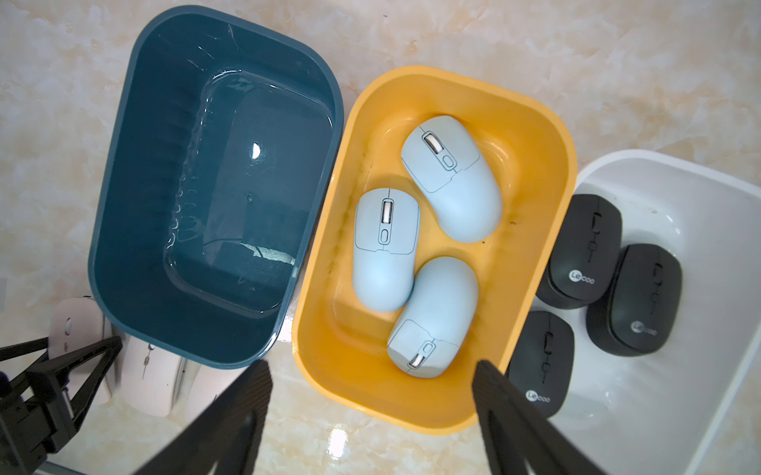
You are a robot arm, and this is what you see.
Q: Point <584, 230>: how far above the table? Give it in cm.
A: 2.8 cm.
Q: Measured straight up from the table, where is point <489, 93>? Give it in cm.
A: 6.5 cm.
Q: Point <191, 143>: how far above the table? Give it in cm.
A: 1.9 cm.
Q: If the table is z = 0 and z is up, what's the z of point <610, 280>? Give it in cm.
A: 2.8 cm.
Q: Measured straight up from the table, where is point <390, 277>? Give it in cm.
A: 4.0 cm.
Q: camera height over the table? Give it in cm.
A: 26.0 cm.
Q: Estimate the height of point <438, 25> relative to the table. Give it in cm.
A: 0.0 cm.
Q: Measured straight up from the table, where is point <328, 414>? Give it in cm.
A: 0.0 cm.
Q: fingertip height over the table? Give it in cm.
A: 17.0 cm.
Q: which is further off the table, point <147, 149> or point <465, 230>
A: Point <147, 149>.
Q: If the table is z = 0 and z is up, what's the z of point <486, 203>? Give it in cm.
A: 3.8 cm.
